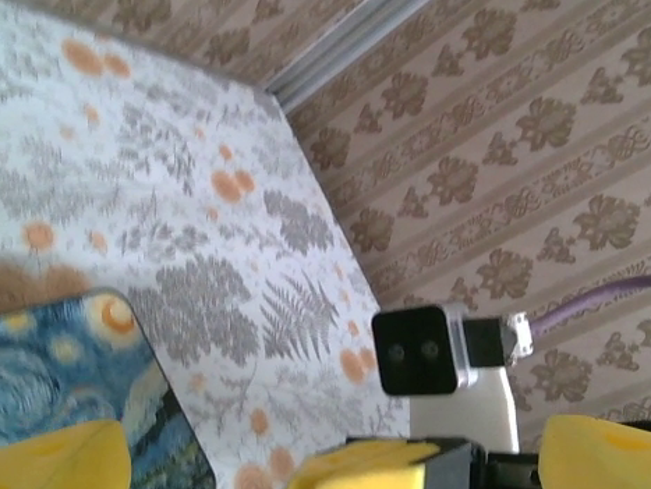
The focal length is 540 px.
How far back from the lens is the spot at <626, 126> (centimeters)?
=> 62.4 centimeters.
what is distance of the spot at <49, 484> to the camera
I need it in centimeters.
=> 7.0 centimeters.
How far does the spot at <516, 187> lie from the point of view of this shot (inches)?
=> 27.0 inches.
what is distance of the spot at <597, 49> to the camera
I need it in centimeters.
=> 63.8 centimeters.
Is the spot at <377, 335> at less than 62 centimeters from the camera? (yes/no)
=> Yes.
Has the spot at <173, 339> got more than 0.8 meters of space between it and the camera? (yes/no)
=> No.
